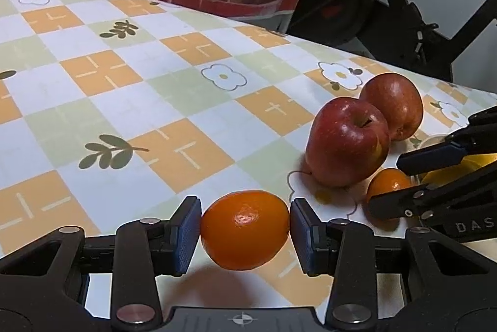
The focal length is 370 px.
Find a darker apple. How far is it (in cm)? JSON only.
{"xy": [347, 146], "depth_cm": 23.5}
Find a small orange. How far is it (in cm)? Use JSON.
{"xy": [244, 231], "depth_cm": 14.2}
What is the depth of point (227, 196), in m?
0.155
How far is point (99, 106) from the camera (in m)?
0.263
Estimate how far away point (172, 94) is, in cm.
30.0
